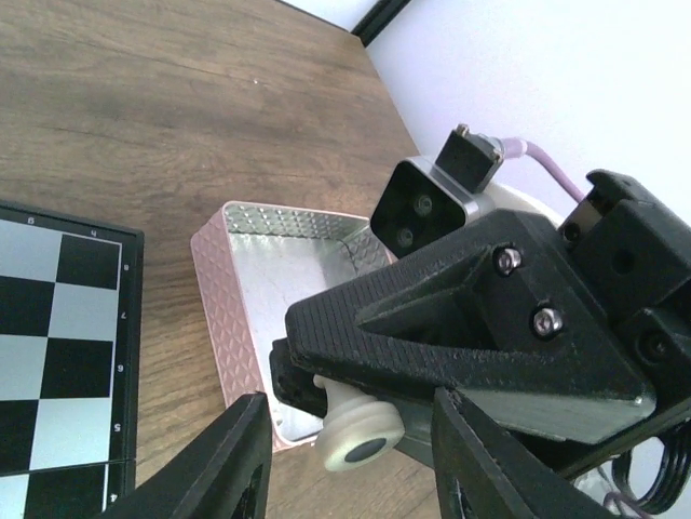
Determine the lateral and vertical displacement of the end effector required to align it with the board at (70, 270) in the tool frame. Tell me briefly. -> It's 16 cm to the left and 3 cm down.
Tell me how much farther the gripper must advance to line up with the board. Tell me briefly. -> I'd say 14 cm.
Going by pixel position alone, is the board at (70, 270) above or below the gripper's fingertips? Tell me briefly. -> In the shot, the board at (70, 270) is above the gripper's fingertips.
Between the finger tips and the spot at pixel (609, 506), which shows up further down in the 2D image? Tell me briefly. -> In the 2D image, the spot at pixel (609, 506) appears further down.
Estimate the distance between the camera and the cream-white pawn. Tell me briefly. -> About 9 cm.
